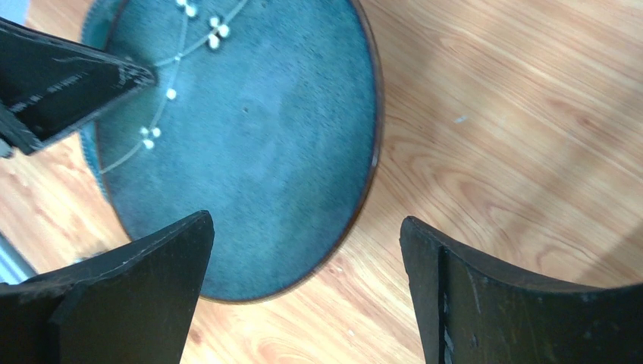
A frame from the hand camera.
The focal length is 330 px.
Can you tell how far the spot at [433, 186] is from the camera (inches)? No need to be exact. 8
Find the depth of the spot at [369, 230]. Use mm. 232
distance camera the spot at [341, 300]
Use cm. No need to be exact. 25
